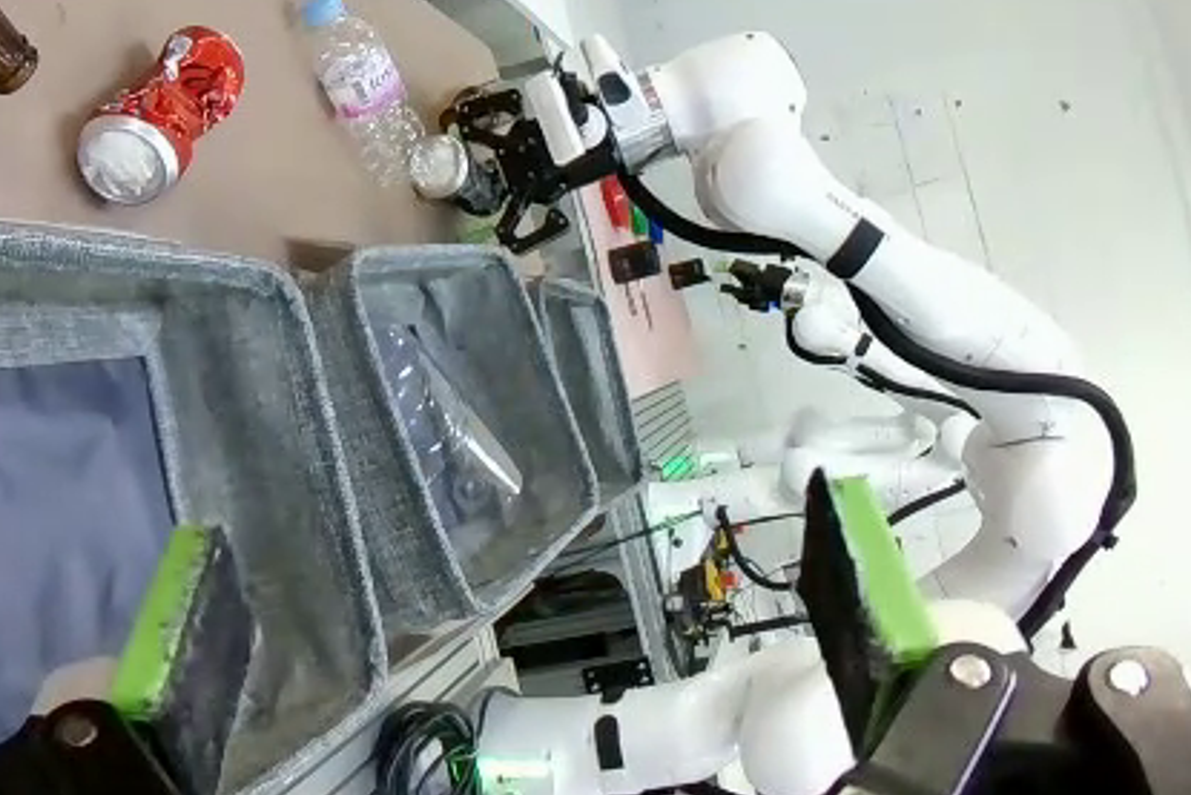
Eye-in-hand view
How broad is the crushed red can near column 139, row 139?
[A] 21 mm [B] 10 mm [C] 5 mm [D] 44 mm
[D] 44 mm
